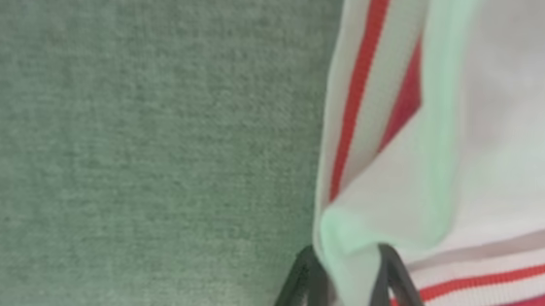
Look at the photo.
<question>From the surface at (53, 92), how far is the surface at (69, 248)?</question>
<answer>3.6 centimetres</answer>
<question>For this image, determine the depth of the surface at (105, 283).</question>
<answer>11.6 centimetres</answer>
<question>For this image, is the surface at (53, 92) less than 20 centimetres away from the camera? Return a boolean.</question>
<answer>true</answer>
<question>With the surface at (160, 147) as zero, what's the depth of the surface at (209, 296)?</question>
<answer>2.0 centimetres</answer>
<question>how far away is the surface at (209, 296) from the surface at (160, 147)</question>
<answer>4.3 centimetres</answer>
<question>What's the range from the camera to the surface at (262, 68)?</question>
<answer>9.4 centimetres</answer>
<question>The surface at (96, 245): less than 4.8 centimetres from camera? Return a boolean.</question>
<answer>false</answer>
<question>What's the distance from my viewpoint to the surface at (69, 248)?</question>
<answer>11.1 centimetres</answer>
